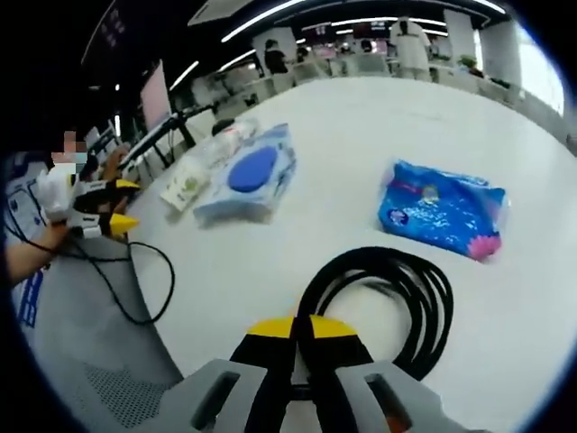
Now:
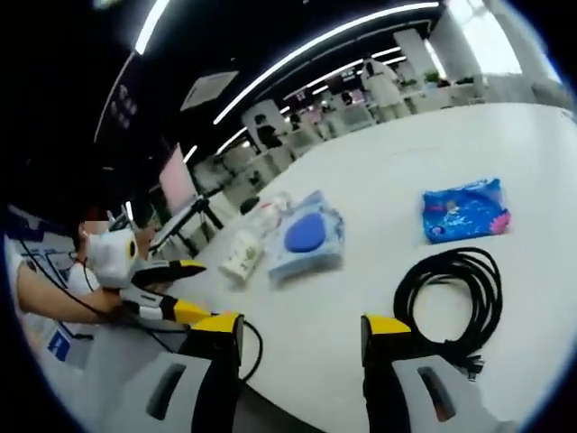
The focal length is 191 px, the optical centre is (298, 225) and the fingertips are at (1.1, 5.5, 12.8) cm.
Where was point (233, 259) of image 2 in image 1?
[171, 187]
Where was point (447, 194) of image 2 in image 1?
[429, 174]
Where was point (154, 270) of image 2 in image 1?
[91, 193]
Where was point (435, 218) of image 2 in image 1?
[401, 199]
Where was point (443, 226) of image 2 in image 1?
[407, 214]
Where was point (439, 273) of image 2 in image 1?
[377, 276]
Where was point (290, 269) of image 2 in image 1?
[216, 209]
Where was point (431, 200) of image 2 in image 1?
[404, 175]
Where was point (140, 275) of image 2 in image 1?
[80, 200]
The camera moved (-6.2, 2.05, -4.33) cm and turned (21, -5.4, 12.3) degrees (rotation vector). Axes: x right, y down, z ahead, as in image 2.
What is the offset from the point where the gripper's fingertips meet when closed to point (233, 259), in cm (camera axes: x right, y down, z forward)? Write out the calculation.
Same point in image 1: (171, 187)
Lens distortion: too large to triangulate
Estimated depth: about 30.4 cm
Right of the camera: about -10.8 cm
Down from the camera: about 5.6 cm
Offset = (right, down, depth) - fingertips = (-10.8, 5.6, 30.4) - (1.1, 5.5, 12.8) = (-11.9, 0.1, 17.6) cm
Would closing now pinch that exact spot? no
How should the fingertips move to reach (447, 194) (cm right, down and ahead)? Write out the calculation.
Same point in image 1: (429, 174)
Lens distortion: too large to triangulate
Estimated depth: about 19.3 cm
Right of the camera: about 19.7 cm
Down from the camera: about -4.2 cm
Offset = (right, down, depth) - fingertips = (19.7, -4.2, 19.3) - (1.1, 5.5, 12.8) = (18.6, -9.7, 6.5) cm
Would closing now pinch that exact spot? no
